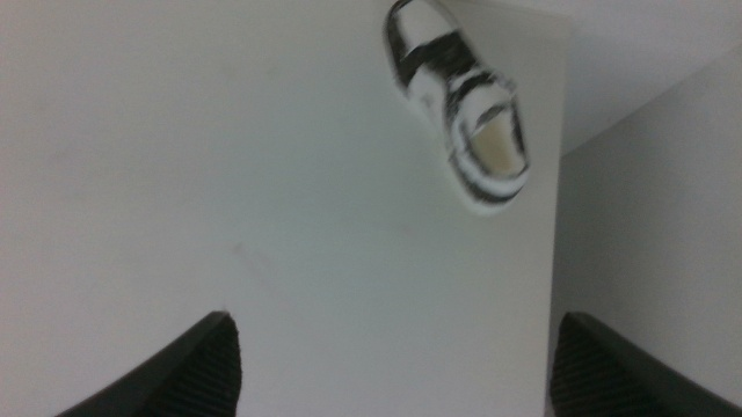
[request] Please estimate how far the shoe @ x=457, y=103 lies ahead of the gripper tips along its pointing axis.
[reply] Approx. 9.7in.
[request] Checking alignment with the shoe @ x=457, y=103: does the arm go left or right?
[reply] Easy: right.
